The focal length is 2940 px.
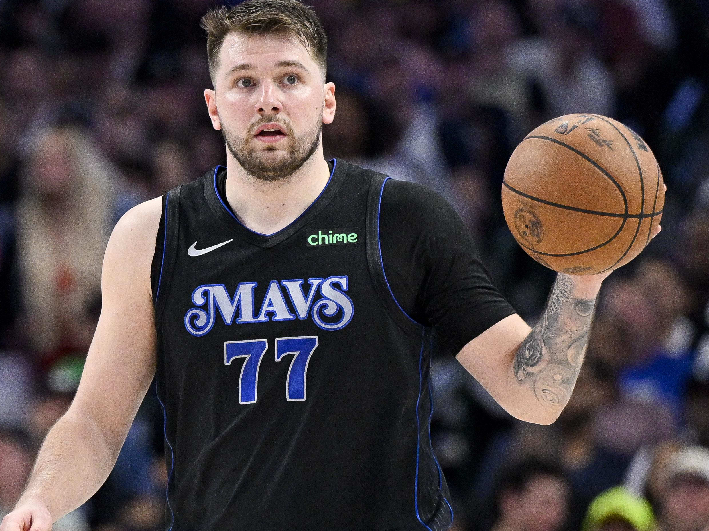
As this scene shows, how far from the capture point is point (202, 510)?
6.94 metres

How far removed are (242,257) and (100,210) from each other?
1065cm

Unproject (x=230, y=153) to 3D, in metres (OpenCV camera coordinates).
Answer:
(-0.31, -0.28, 7.25)

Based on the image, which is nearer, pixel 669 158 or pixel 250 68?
pixel 250 68

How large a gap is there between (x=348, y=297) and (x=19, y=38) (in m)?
16.4

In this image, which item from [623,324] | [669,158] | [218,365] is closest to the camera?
[218,365]

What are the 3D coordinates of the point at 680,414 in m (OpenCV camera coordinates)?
(1.85, 0.85, 16.66)

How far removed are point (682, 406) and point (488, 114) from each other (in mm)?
4600

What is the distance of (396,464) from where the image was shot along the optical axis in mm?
6877

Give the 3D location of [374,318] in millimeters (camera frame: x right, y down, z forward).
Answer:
(47, 126, 6929)

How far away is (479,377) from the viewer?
709 centimetres

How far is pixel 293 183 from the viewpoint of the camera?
7.21 m

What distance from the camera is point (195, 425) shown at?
23.1 ft

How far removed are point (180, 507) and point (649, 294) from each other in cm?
1070

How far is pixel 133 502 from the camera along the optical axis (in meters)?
15.7

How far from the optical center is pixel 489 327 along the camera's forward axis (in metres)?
6.89

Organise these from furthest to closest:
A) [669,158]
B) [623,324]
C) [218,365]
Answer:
[669,158] → [623,324] → [218,365]

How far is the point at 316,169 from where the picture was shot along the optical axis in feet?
24.0

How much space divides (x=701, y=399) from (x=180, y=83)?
28.4 ft

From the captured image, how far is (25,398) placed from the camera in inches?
696

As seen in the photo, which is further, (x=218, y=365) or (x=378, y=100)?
(x=378, y=100)

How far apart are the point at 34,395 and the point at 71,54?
19.9ft
